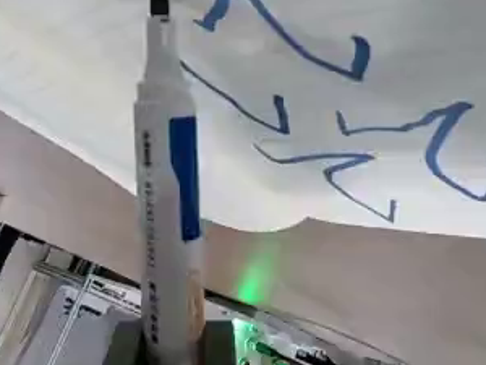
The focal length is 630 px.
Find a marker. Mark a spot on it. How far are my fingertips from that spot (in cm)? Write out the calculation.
Where the fingertips would meet: pixel (179, 346), depth ≈ 15.6 cm
Marker: pixel (164, 111), depth ≈ 12.8 cm
Forward = object depth - fingertip depth = 12.8 - 15.6 = -2.8 cm
Right of the fingertips ≈ -0.2 cm
Down from the fingertips ≈ -5.8 cm
Straight-line distance = √(forward² + right² + down²) = √((-2.8)² + (-0.2)² + (-5.8)²) = 6.4 cm
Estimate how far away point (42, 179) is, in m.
0.548
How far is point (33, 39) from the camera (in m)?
0.200
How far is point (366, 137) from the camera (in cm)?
17.4
